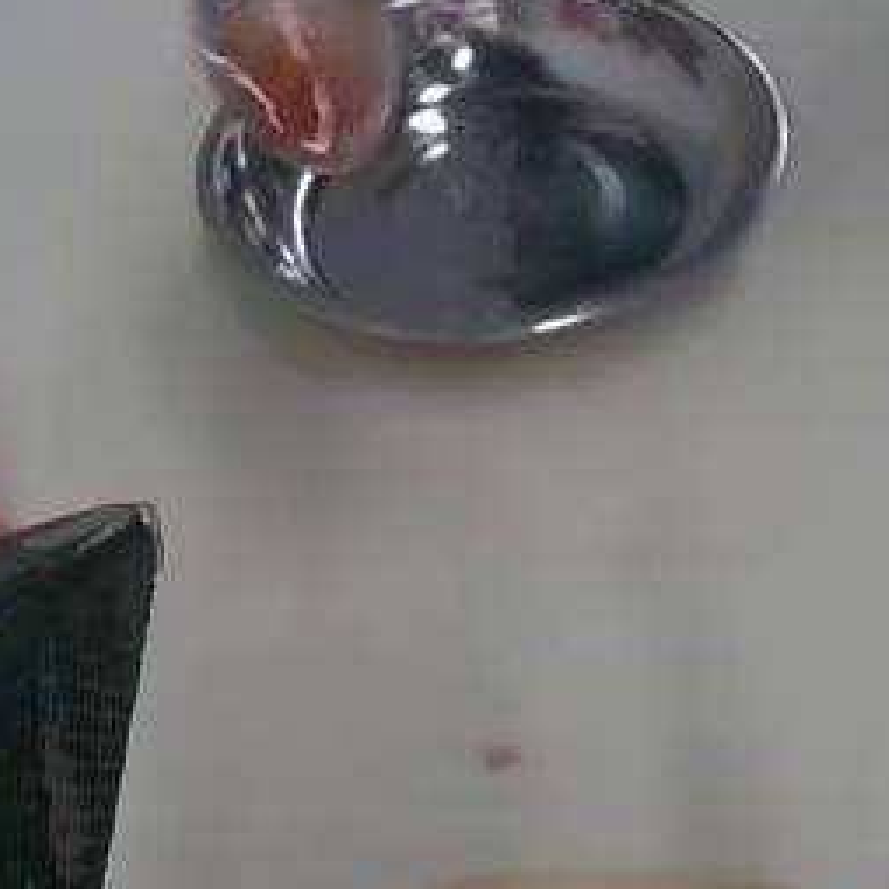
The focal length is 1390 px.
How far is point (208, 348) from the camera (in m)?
0.320
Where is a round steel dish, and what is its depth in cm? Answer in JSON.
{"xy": [586, 141], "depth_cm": 34.9}
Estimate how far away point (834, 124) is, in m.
0.357
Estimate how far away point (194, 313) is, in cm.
32.9
